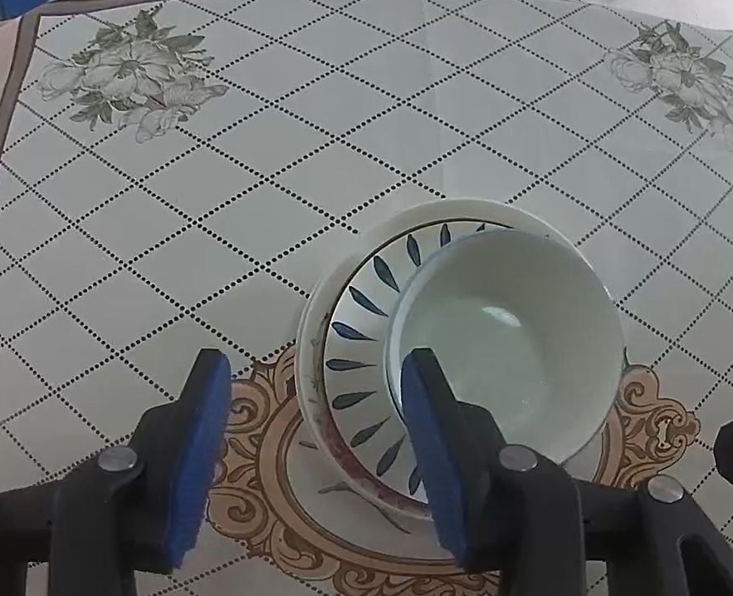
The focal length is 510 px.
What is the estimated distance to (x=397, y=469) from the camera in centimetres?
28.9

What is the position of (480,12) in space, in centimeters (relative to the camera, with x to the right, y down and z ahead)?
(10.8, -24.8, 39.4)

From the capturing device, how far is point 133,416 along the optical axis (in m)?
0.319

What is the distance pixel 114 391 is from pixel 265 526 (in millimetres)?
139

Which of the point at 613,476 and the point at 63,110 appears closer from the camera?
the point at 613,476

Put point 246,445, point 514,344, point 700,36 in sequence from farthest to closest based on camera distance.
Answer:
point 700,36, point 246,445, point 514,344

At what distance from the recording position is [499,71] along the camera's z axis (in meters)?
0.381

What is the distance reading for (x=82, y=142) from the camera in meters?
0.358

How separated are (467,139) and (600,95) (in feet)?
0.453

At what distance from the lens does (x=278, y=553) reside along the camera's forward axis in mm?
305

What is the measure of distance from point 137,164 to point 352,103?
0.175 metres

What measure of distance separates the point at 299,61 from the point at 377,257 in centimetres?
19.2

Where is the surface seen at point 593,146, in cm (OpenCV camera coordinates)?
(18.7, -11.5, 37.1)

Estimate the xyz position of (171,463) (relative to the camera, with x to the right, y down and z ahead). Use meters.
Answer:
(-0.032, 0.029, 0.078)

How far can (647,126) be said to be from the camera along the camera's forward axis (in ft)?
1.239

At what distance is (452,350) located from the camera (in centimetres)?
26.3

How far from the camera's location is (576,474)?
0.322 meters

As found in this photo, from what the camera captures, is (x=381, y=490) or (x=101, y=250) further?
(x=101, y=250)

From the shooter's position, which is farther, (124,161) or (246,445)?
(124,161)

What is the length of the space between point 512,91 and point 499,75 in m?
0.018

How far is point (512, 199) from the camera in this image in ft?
1.178

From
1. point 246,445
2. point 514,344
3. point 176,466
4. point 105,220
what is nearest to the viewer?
point 176,466

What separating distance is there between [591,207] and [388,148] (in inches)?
6.42
